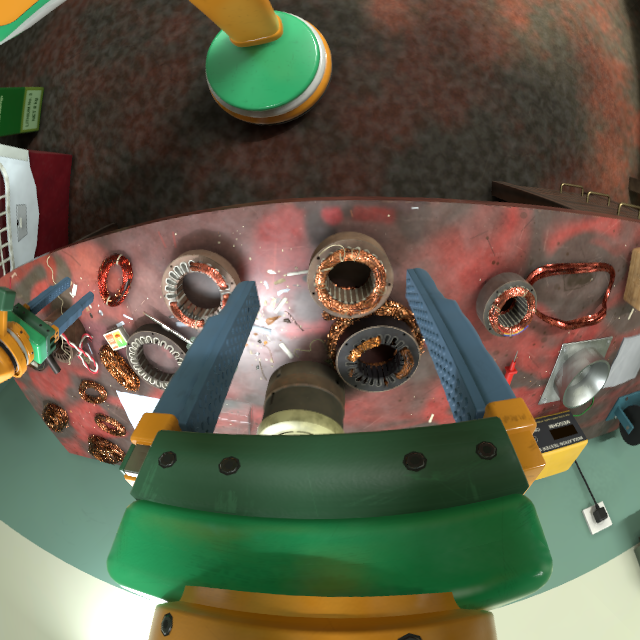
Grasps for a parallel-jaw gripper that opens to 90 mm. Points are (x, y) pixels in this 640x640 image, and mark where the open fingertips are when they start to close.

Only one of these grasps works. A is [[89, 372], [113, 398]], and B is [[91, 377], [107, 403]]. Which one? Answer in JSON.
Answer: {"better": "B", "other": "slips"}

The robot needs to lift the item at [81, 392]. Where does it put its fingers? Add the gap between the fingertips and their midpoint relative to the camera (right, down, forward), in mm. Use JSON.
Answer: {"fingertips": [[82, 376], [102, 403]], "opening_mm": 90, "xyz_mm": [-568, 176, 621]}

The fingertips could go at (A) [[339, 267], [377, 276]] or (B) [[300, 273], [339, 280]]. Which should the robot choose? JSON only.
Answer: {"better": "B", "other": "too_narrow"}

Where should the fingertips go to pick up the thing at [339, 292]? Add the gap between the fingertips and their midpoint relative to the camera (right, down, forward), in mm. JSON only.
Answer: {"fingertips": [[363, 274], [399, 270]], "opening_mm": 49, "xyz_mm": [82, -63, 406]}

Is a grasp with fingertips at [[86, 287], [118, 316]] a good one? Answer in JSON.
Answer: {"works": false, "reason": "misses"}

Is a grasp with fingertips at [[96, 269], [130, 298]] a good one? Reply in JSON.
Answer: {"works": true}

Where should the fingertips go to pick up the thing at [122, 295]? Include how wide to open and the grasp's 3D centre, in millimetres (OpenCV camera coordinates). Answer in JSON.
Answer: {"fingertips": [[97, 263], [132, 295]], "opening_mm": 90, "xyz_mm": [-359, -71, 461]}

